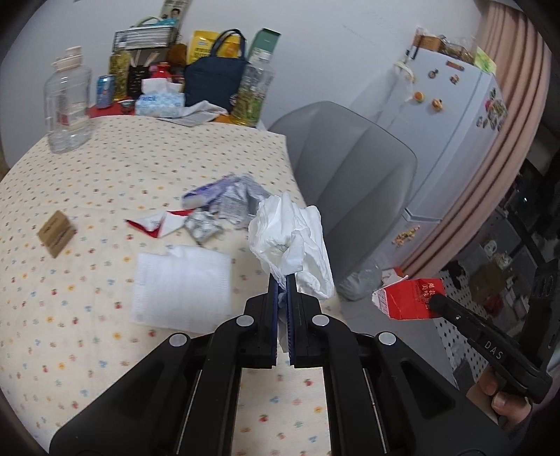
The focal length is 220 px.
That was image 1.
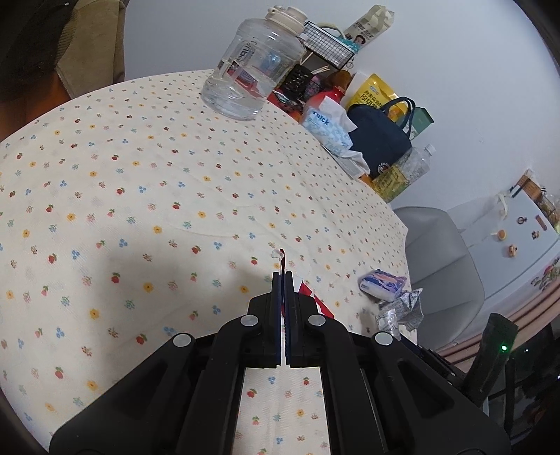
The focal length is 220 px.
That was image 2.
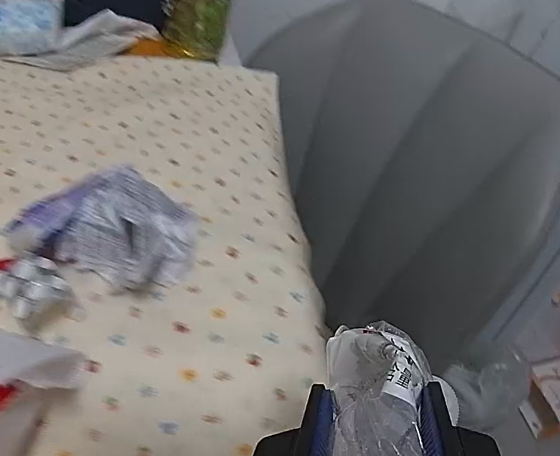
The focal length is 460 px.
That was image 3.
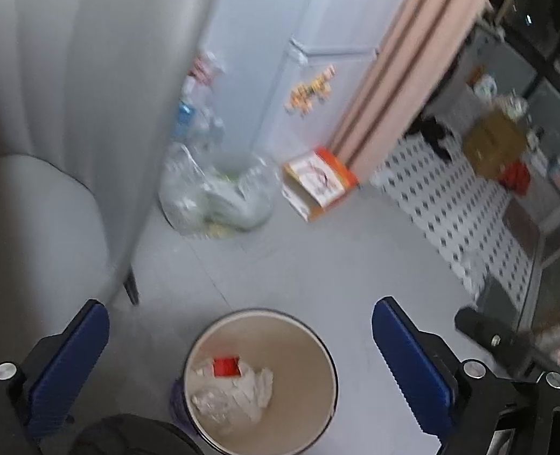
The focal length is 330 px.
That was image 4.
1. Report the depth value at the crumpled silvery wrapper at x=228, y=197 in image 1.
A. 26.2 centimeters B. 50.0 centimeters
A
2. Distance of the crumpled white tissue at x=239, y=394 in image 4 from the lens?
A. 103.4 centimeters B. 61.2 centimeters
B
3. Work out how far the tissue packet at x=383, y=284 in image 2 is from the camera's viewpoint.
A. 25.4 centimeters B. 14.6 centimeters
A
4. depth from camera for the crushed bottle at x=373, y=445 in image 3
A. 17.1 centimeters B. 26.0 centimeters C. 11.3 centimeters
C
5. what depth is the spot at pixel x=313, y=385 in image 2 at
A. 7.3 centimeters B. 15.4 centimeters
B
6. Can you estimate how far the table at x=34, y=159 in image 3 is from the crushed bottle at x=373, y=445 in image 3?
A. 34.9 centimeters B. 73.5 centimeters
A
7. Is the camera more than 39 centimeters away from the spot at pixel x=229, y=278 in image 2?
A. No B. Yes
A
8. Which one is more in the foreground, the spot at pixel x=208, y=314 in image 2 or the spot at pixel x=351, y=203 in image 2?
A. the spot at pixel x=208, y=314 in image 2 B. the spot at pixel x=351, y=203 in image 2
A
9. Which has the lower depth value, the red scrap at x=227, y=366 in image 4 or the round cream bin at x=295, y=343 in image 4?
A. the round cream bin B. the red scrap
A
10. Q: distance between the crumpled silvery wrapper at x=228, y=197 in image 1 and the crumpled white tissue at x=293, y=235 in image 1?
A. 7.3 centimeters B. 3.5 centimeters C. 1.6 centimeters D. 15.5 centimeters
D
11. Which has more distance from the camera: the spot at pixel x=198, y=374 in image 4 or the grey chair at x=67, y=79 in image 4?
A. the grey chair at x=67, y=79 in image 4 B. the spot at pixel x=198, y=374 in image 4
B
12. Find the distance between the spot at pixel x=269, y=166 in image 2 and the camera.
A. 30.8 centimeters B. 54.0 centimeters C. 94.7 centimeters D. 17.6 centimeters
A
